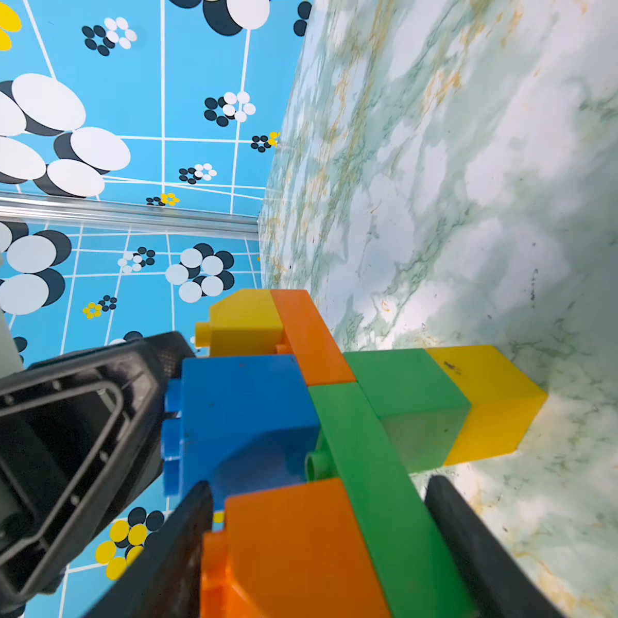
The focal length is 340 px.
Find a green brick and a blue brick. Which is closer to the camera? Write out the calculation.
Green brick: at (421, 406), depth ≈ 11.2 cm
Blue brick: at (239, 441), depth ≈ 9.0 cm
Depths: 9.0 < 11.2
Answer: blue brick
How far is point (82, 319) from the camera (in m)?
0.662
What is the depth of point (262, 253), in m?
0.702
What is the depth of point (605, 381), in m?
0.117
